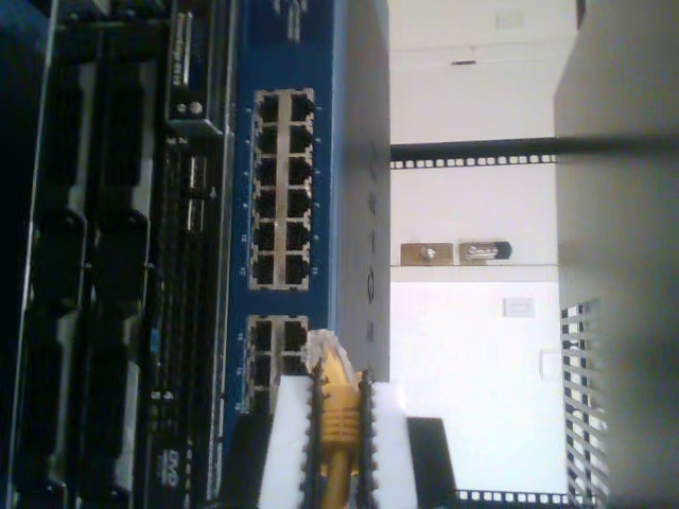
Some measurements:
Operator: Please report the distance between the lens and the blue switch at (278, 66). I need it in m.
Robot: I'd say 0.277 meters.
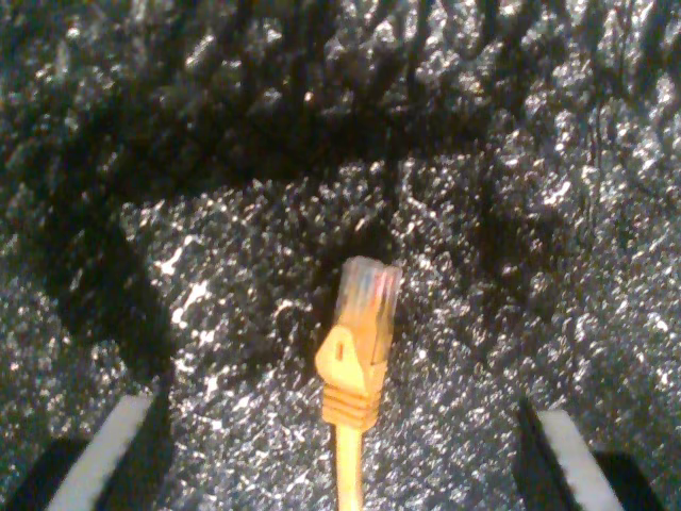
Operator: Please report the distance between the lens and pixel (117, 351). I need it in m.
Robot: I'd say 0.149 meters.
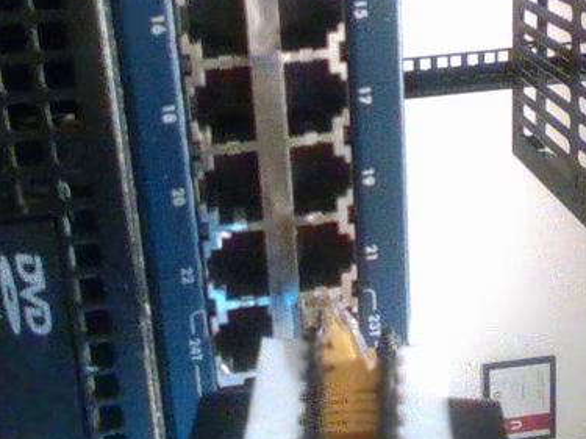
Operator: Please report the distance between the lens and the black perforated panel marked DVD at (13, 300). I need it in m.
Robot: I'd say 0.149 meters.
